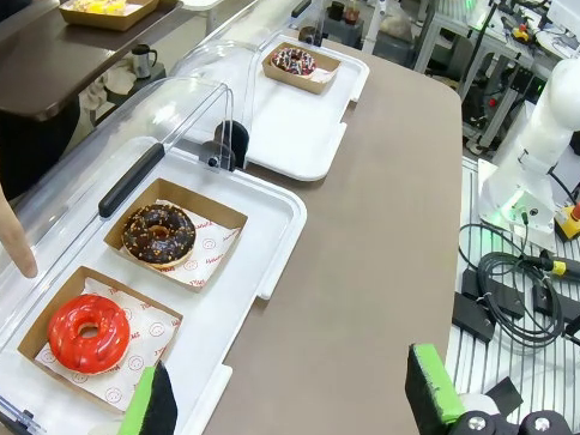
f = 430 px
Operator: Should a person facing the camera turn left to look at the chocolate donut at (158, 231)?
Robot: no
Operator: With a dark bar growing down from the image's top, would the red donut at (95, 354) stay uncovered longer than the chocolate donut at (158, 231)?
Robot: yes
